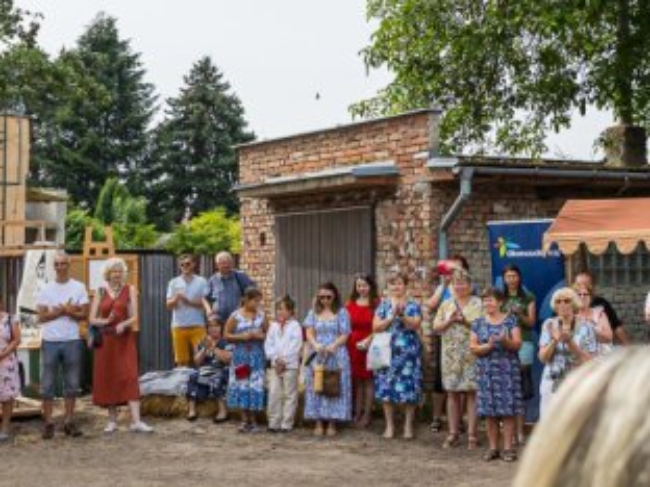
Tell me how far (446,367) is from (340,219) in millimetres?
4510

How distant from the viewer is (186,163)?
56311 millimetres

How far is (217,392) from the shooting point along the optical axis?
16357 mm

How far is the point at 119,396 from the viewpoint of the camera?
1537 cm

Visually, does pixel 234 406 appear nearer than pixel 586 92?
Yes

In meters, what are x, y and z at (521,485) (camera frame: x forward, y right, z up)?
(1.31, 0.20, -0.24)

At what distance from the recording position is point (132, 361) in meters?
15.5

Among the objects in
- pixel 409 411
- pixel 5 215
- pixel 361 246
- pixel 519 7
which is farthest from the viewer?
pixel 5 215

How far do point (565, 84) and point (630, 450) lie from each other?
2254cm

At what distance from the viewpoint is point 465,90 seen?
2350 centimetres

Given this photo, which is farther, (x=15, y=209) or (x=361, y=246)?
(x=15, y=209)

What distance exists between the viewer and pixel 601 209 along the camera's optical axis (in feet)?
49.6

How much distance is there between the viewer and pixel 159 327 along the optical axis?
65.0 feet

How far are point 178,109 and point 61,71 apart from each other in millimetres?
41122

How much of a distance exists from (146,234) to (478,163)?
2650cm

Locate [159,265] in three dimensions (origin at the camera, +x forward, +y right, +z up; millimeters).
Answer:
(19808, -2546, -335)

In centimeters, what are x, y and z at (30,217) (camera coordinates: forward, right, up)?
(3984, -914, 82)

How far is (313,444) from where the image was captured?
14200 mm

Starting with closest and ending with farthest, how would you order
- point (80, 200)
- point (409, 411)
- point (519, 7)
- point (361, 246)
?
point (409, 411) < point (361, 246) < point (519, 7) < point (80, 200)

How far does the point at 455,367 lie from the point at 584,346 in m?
2.29

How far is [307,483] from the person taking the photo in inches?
447

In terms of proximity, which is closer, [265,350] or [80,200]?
[265,350]

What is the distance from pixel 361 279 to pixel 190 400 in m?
2.88
